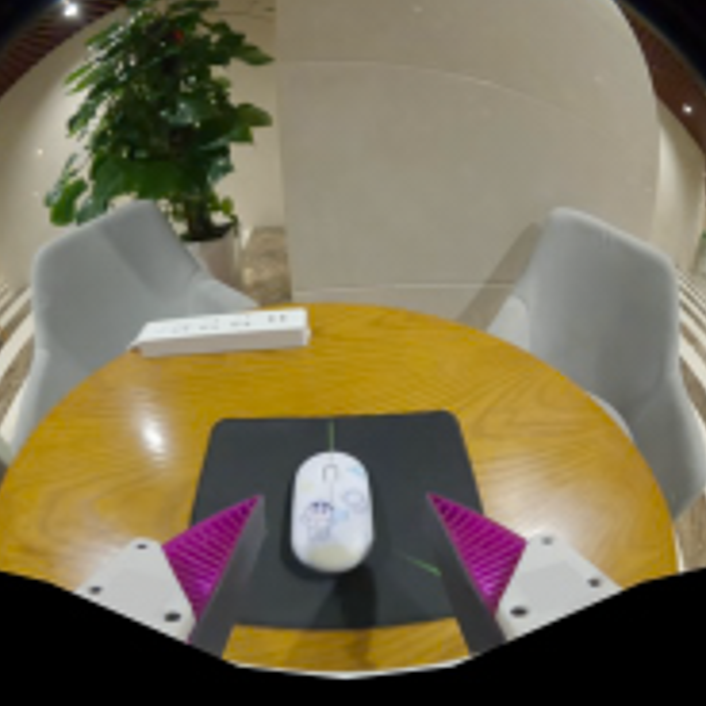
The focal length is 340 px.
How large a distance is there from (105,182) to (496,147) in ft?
4.044

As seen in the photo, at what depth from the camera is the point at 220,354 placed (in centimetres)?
40.6

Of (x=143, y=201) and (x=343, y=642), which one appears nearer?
(x=343, y=642)

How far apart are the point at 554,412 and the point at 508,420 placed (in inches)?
2.61

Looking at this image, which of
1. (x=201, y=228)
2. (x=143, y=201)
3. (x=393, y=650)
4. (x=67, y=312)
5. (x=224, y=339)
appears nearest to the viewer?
(x=393, y=650)

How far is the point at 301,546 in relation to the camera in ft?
0.661

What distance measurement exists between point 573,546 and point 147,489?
0.395 meters

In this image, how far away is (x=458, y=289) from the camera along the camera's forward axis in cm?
97.3

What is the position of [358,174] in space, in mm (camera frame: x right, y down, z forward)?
(16, -431, 728)

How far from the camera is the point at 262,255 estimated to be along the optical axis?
2.756 metres

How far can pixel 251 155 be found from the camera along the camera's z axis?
9.166ft

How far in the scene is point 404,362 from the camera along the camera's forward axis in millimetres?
395

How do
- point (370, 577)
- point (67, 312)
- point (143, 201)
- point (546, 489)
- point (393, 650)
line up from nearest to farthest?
point (393, 650) → point (370, 577) → point (546, 489) → point (67, 312) → point (143, 201)

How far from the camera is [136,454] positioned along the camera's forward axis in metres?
0.284

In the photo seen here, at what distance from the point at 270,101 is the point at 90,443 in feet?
11.012

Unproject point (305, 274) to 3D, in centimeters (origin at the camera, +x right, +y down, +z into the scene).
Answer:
(-12.7, -21.2, 87.8)

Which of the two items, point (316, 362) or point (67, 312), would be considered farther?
point (67, 312)

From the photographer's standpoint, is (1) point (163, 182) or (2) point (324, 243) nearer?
(2) point (324, 243)

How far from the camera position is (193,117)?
2.725ft

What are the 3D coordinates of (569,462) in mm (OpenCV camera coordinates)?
(223, 107, 277)

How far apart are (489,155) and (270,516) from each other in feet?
3.008

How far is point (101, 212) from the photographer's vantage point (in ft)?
2.644

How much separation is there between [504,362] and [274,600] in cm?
36.5
